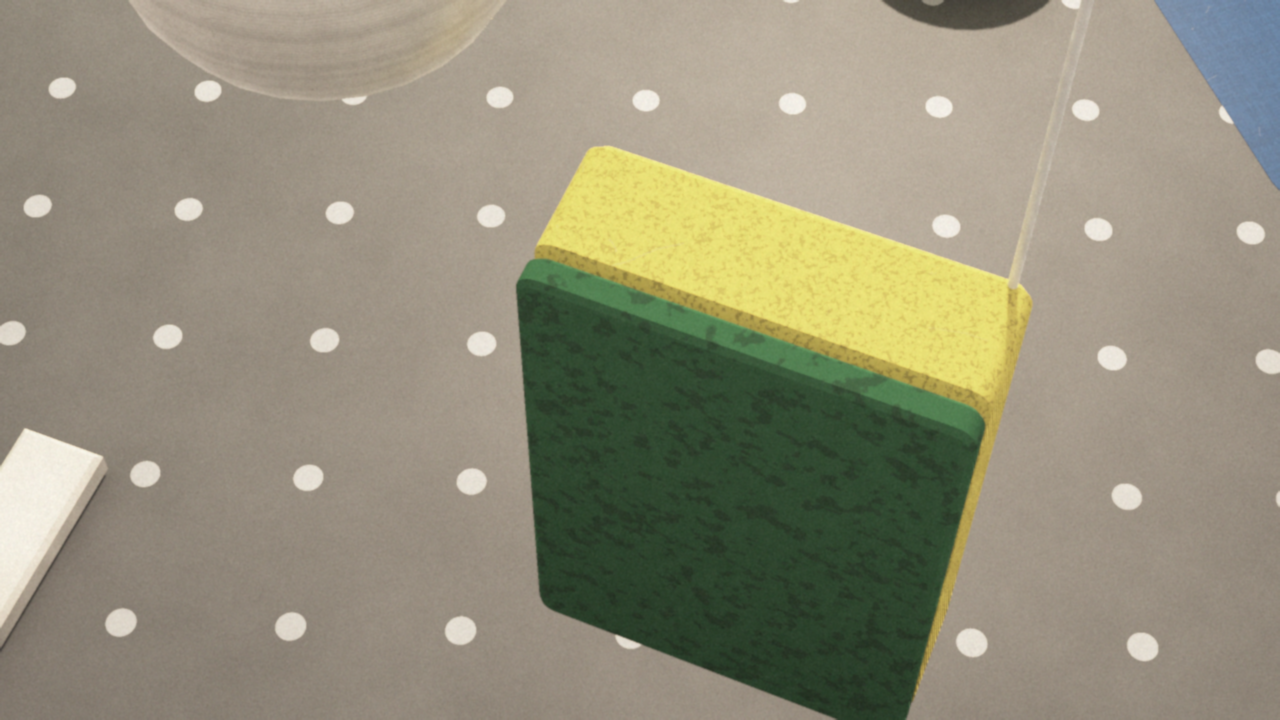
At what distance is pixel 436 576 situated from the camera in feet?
2.395

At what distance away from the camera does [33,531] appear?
2.377 feet

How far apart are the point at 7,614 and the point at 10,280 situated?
139 millimetres

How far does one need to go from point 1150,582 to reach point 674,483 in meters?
0.399

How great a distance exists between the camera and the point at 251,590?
727 millimetres

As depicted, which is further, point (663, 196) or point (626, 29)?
point (626, 29)

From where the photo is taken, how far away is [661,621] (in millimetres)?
416

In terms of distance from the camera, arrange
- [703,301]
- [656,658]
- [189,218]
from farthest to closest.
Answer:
[189,218]
[656,658]
[703,301]

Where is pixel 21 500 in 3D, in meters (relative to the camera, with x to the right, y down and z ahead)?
(-0.204, 0.046, 0.731)

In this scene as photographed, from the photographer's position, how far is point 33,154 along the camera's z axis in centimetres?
82.2

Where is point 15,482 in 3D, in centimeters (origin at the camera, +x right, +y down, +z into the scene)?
(-20.7, 4.1, 73.4)

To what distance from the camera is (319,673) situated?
711 millimetres

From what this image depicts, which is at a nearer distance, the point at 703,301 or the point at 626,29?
the point at 703,301

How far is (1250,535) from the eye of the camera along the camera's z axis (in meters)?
0.739

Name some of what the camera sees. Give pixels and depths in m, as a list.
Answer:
- sponge (756, 431): 0.345 m

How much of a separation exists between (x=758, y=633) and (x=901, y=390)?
91mm

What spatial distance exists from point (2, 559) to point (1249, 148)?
471mm

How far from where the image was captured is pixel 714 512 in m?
0.372
